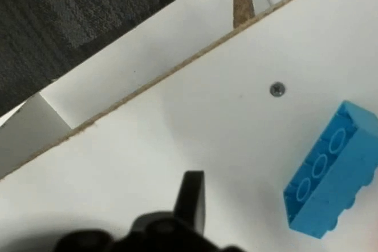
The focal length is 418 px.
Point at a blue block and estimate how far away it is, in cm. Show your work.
Location: (343, 178)
Edge pixels: (299, 232), (375, 115)
Size in the image = √((375 - 299)² + (232 - 115)²) = 140 px
Real size ≈ 7.0 cm
Depth = focal length × real size / size in the image = 418 × 7.0 / 140 = 20.9 cm
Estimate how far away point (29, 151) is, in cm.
48.0
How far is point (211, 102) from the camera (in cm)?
20.9
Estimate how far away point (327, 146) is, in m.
0.211
